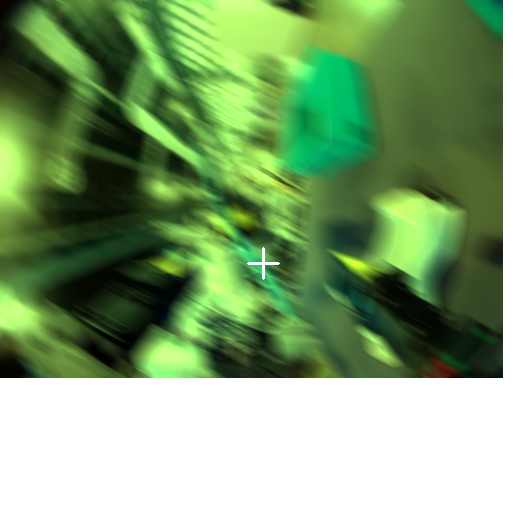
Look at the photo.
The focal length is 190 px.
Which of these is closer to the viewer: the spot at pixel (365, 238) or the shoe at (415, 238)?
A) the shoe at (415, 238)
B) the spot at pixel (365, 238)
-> A
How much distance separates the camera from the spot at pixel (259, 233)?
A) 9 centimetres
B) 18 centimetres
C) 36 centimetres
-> C
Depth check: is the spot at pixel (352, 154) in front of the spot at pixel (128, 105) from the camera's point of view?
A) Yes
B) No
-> A
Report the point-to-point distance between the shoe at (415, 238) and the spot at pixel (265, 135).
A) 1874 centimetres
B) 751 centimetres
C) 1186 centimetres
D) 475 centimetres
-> B
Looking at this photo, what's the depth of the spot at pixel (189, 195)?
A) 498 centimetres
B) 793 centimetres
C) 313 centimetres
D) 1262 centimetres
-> B
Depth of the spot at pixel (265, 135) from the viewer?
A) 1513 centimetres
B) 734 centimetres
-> B
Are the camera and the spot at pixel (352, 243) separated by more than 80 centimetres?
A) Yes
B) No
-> B
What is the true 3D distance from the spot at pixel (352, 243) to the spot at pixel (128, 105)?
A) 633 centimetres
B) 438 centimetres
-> A
